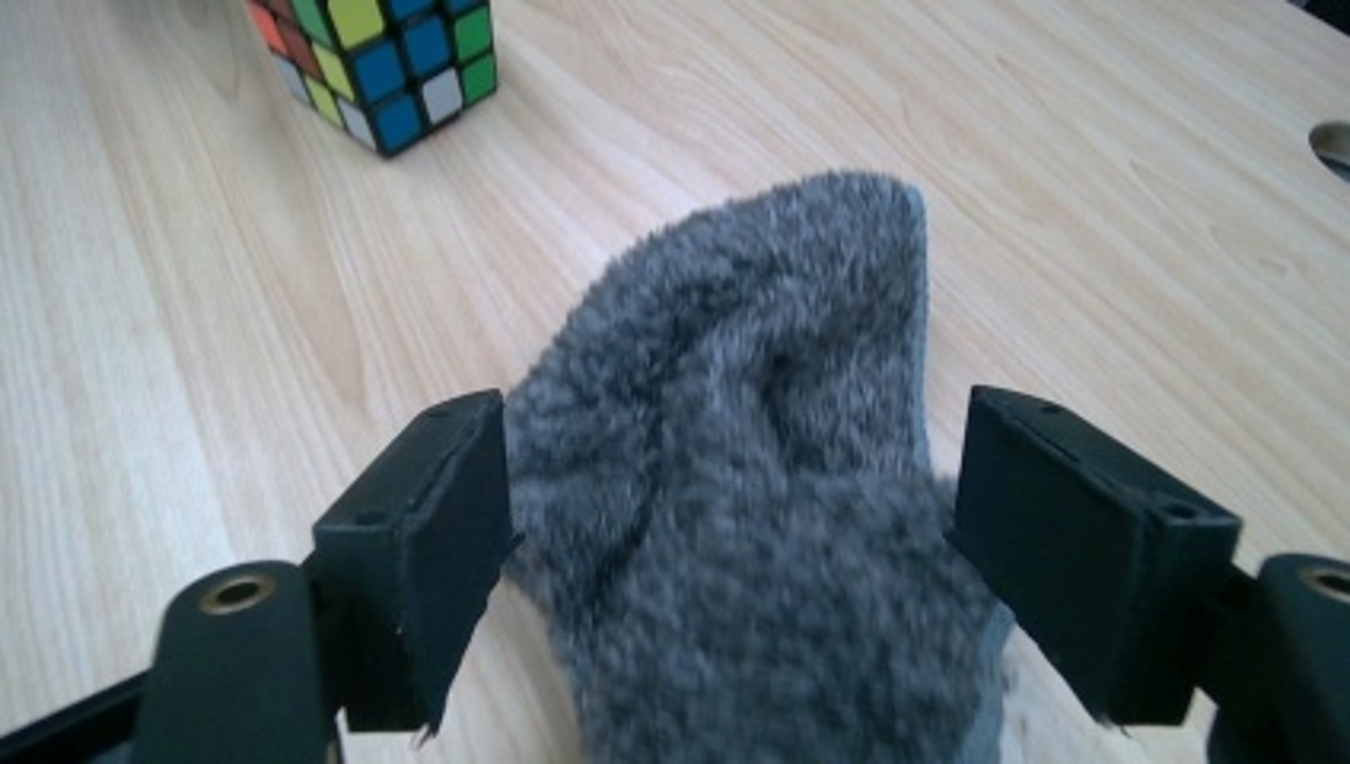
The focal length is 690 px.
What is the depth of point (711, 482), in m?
0.163
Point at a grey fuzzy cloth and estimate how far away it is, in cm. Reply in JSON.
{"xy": [781, 628], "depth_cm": 13.9}
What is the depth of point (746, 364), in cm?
17.8
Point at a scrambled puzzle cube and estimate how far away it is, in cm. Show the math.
Pixel: (386, 62)
Endpoints: (284, 77), (495, 77)
Apparent size = 495 - 284 = 211 px
Actual size ~ 7.1 cm
Distance from the camera = focal length * actual size / apparent size = 690 * 7.1 / 211 = 23.2 cm
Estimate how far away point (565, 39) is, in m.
0.283
